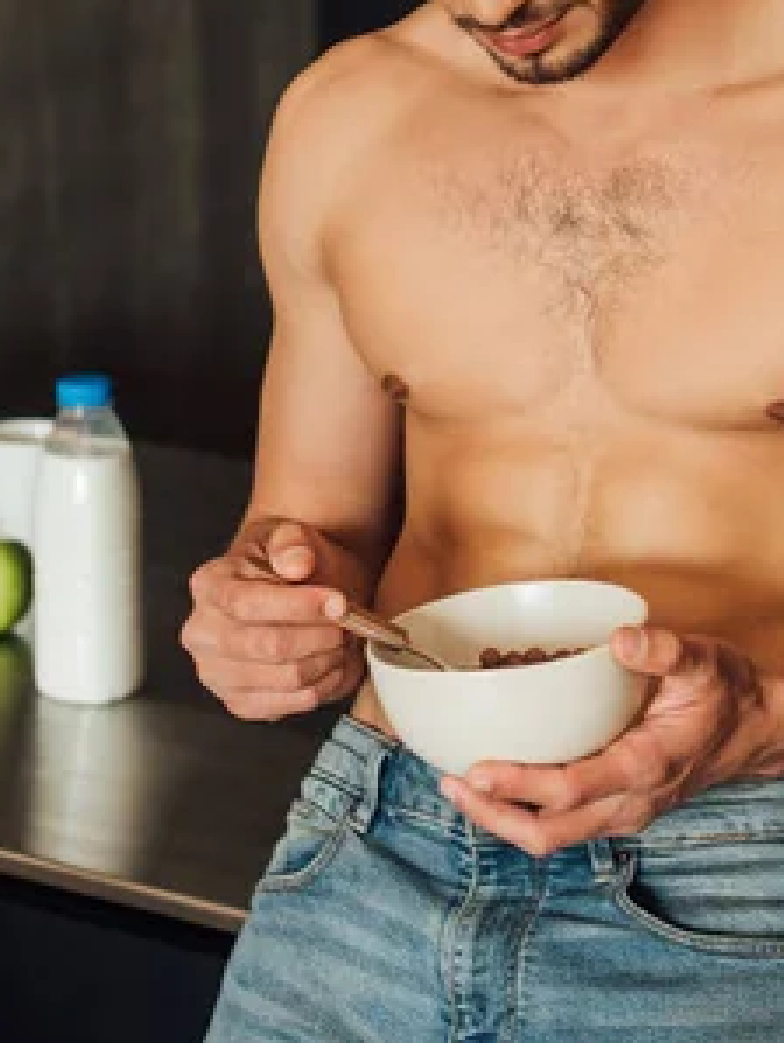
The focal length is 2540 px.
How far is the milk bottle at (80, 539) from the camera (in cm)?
174.2
